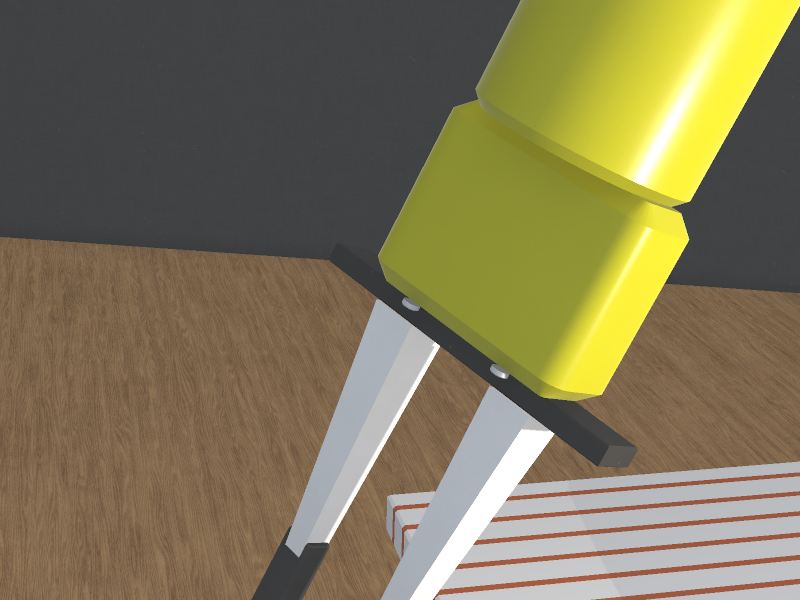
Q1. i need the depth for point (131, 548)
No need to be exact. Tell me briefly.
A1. About 2.7 m from the camera.

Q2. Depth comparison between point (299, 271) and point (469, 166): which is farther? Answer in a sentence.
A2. I think point (299, 271).

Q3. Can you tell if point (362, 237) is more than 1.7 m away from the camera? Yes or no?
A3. yes

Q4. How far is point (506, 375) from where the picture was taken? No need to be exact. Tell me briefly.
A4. 0.4 m from the camera.

